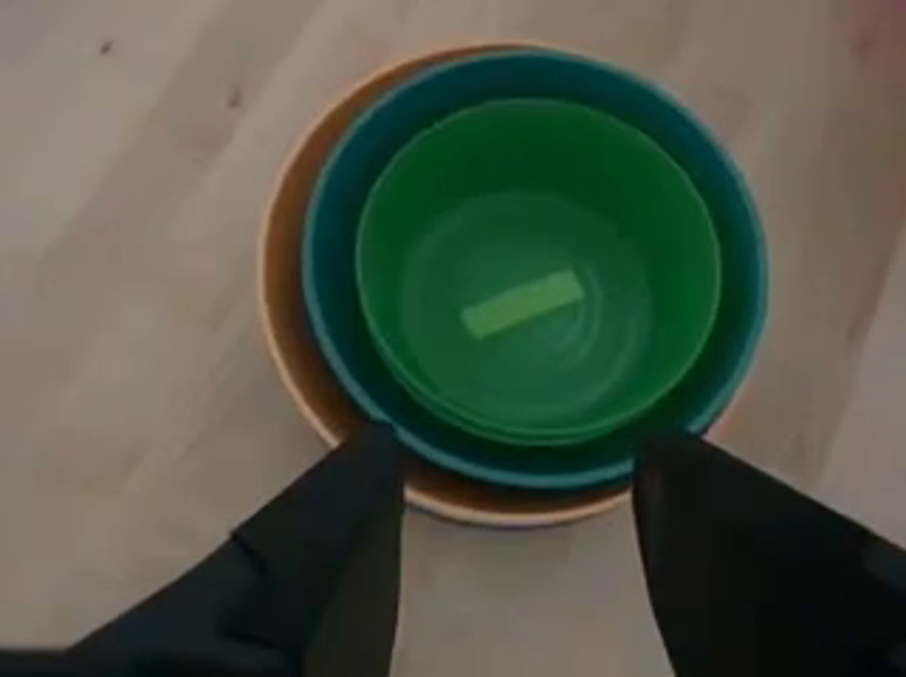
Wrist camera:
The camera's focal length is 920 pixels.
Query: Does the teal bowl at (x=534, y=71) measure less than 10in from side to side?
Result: yes
